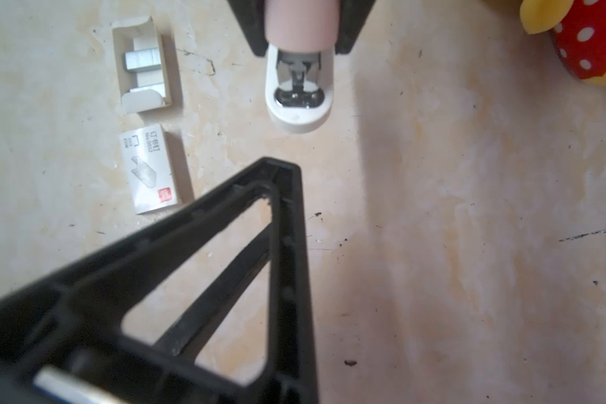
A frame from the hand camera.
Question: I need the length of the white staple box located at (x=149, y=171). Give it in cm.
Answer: 5.4cm.

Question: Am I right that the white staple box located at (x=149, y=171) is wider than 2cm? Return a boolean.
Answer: True

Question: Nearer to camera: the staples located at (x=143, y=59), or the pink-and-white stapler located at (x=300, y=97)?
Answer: The pink-and-white stapler.

